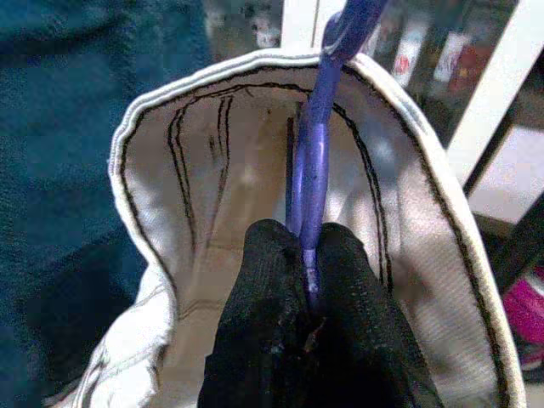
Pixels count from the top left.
> What's the range from the camera to the surface at 395,189?
0.084 m.
> Depth estimate for the surface at 434,151, please.
0.067 m.
> camera to the surface at 172,144 distance pls
0.102 m.
> What's the z-distance of the surface at 456,308 from the camera?
0.073 m.
> Check: the surface at 382,271 nearer than 0.21 m to camera? True or false?
True.
